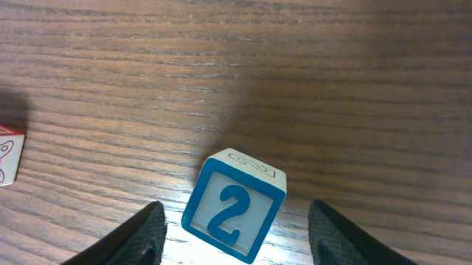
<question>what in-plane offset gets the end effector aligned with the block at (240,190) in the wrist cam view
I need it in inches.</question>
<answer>Right: 0.1 inches; up: 0.8 inches</answer>
